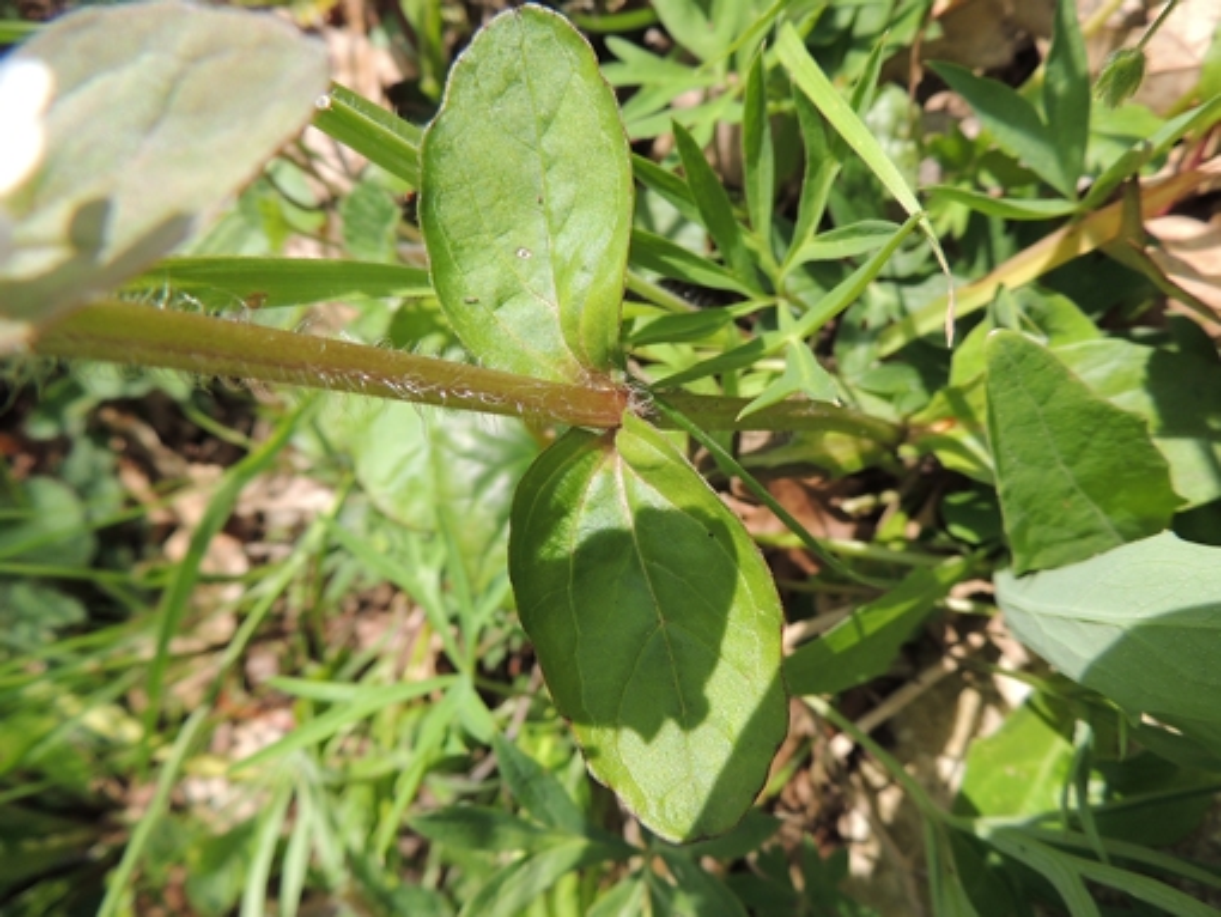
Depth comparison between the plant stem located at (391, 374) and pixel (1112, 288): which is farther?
Depth comparison of the plant stem located at (391, 374) and pixel (1112, 288): the farther is pixel (1112, 288).
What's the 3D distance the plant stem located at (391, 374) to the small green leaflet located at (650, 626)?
Between the plant stem located at (391, 374) and the small green leaflet located at (650, 626), the distance is 0.028 meters.
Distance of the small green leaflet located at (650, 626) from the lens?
Seen from the camera, the small green leaflet located at (650, 626) lies at a depth of 0.110 meters.
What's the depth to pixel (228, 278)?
Along the camera's viewing axis, pixel (228, 278) is 0.123 meters out.
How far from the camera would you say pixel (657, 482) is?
The camera is separated from pixel (657, 482) by 0.110 meters.
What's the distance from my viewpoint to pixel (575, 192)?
From where the picture was taken, pixel (575, 192) is about 0.113 meters away.
